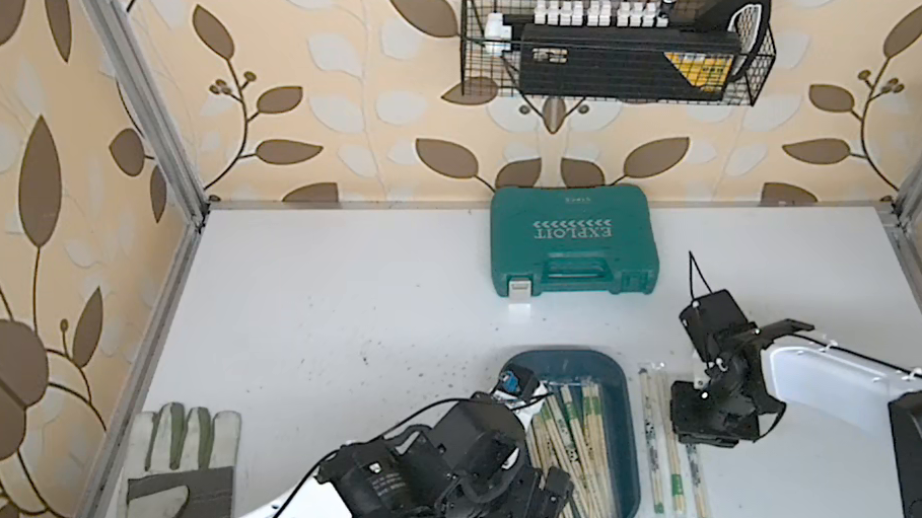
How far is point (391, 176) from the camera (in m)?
1.222
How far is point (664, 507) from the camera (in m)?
0.910
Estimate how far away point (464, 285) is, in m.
1.115
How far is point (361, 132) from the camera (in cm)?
115.0
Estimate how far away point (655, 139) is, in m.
1.163
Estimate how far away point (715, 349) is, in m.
0.789
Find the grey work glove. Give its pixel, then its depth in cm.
(180, 476), 93.4 cm
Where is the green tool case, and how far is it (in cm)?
(546, 238), 111.7 cm
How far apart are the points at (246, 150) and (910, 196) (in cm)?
107.3
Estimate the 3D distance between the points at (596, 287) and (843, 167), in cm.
45.9
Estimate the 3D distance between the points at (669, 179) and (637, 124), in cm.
12.8
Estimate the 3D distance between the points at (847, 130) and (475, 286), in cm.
61.9
